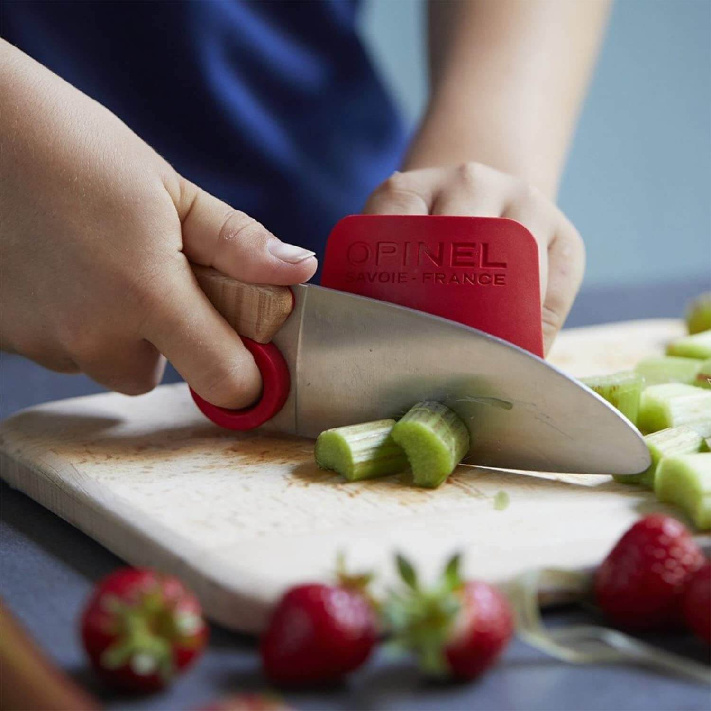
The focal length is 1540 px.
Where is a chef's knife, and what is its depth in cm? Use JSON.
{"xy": [414, 369], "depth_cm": 44.9}
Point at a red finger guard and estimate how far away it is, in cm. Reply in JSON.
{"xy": [443, 270], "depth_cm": 45.0}
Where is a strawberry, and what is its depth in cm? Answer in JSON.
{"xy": [449, 622], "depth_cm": 32.8}
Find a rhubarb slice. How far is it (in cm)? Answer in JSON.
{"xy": [360, 451], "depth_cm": 43.2}
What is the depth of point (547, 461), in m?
0.44
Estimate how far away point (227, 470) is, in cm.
44.4
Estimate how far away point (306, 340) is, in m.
0.46
